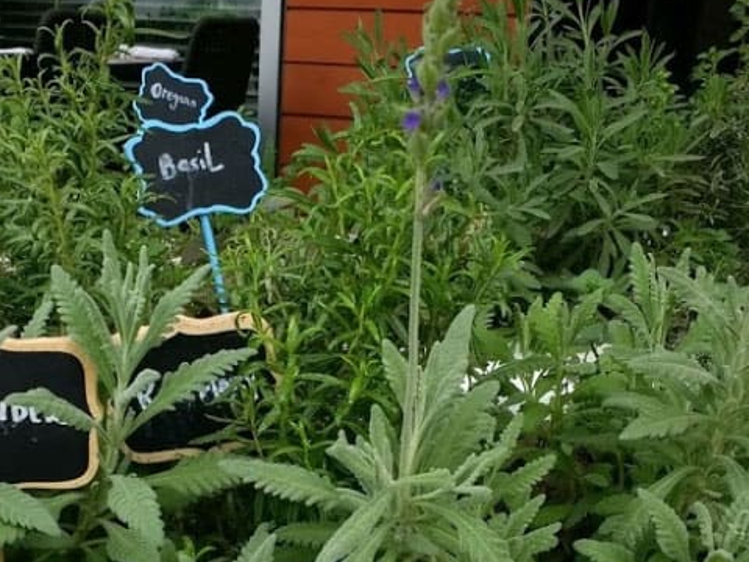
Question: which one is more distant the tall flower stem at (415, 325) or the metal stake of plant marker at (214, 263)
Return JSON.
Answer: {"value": "metal stake of plant marker"}

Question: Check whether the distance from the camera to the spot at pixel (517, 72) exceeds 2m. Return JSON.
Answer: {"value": false}

